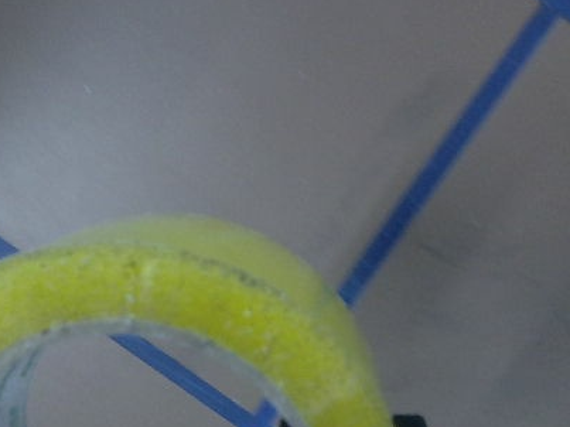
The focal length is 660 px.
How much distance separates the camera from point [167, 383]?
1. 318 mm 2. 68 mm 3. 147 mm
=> 1
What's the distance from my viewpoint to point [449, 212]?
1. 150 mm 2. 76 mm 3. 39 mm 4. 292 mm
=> 4
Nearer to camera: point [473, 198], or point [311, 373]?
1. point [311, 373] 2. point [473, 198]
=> 1
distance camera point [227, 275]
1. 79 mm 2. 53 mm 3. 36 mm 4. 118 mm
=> 4
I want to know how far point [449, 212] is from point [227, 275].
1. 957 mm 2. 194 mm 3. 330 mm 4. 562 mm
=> 2
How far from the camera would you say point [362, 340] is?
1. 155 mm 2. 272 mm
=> 2
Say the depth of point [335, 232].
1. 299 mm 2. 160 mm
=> 1
